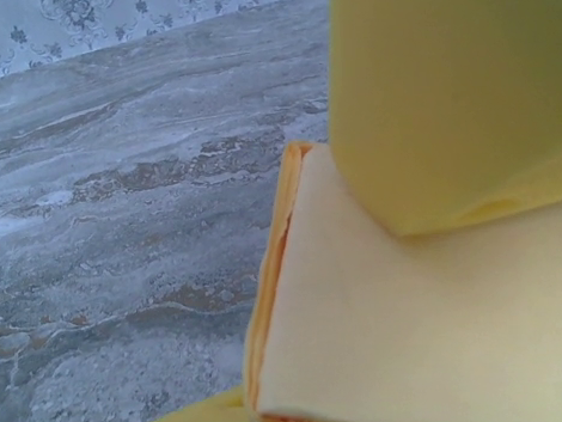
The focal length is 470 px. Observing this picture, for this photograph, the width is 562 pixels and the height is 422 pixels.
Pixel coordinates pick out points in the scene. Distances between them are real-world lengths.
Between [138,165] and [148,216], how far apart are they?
0.160 ft

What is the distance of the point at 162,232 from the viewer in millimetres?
212

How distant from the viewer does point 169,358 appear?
0.159 meters

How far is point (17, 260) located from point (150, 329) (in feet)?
0.250

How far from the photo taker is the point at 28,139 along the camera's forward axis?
0.939ft

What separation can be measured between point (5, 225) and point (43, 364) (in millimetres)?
91

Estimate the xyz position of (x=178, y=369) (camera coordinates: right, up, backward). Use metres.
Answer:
(-0.034, -0.053, -0.155)

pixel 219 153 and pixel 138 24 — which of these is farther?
pixel 138 24

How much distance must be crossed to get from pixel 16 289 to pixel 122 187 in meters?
0.075

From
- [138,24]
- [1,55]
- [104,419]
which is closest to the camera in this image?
[104,419]

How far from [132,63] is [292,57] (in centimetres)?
12.8

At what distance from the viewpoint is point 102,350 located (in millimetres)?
162

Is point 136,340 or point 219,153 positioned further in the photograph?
point 219,153

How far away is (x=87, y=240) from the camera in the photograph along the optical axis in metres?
0.209

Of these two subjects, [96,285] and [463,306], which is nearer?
[463,306]

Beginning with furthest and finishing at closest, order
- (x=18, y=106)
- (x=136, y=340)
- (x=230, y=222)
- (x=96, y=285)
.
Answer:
(x=18, y=106) → (x=230, y=222) → (x=96, y=285) → (x=136, y=340)

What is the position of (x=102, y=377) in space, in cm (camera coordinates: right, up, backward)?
(-6.0, -5.5, -15.4)

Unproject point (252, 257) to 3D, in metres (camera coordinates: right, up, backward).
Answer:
(-0.012, -0.020, -0.197)

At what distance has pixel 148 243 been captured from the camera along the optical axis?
206mm

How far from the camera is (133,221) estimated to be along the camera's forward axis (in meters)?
0.219

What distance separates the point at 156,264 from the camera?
19.6 centimetres

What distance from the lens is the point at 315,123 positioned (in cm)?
28.8

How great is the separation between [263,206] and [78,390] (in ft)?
0.370
